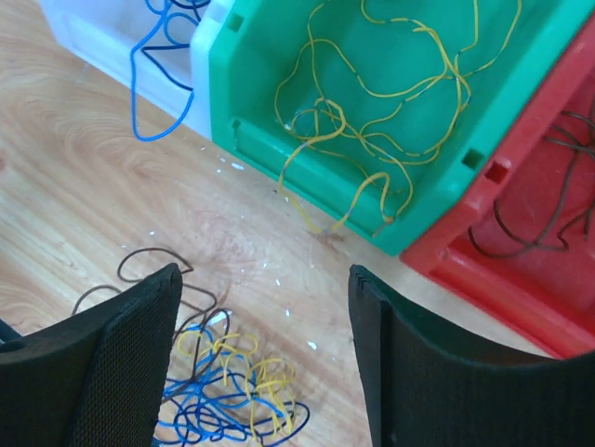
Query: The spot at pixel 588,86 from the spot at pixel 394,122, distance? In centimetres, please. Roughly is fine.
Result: 10 centimetres
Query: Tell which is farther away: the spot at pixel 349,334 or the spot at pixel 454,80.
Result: The spot at pixel 349,334
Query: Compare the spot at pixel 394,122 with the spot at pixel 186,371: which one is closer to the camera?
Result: The spot at pixel 394,122
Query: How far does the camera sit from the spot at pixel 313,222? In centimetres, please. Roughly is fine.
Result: 25 centimetres
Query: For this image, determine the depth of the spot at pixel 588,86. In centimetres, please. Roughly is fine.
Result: 21 centimetres
